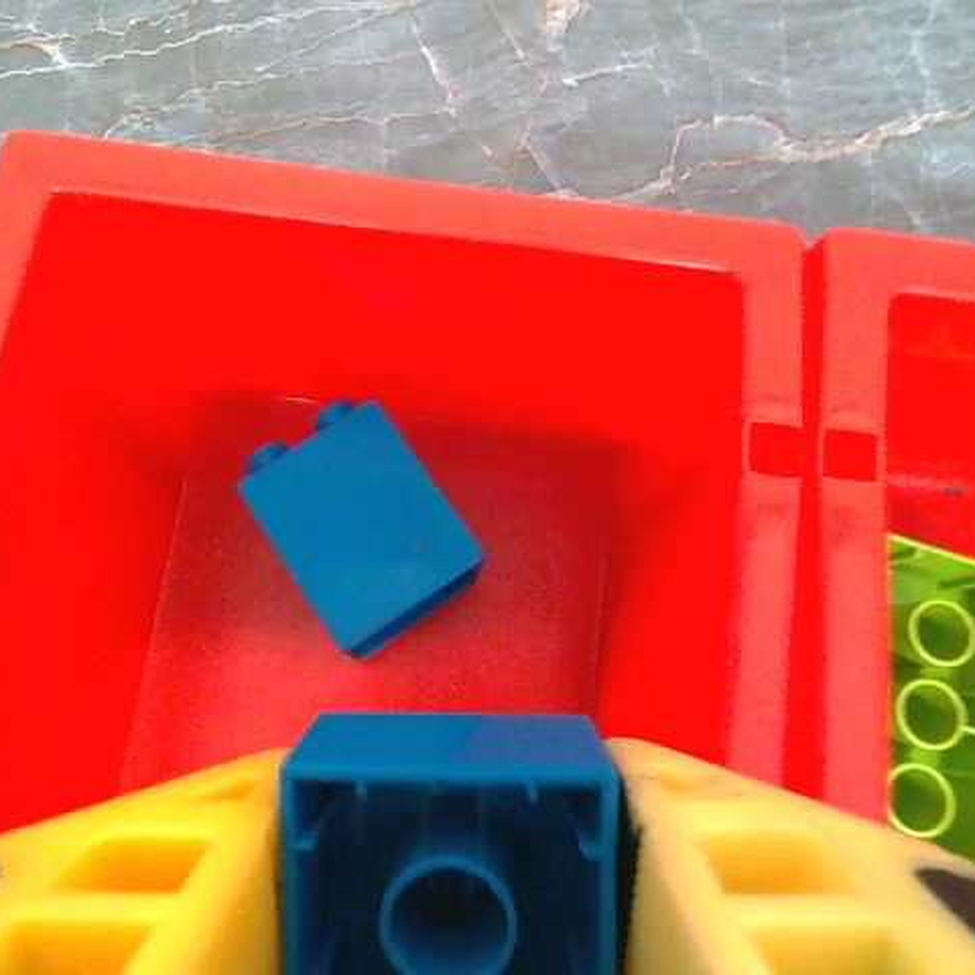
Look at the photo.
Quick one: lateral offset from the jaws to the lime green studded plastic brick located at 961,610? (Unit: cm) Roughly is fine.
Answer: right by 10
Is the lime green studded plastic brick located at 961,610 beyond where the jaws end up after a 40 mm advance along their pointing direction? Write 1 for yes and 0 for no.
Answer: 1
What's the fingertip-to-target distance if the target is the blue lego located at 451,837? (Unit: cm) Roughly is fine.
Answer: 2
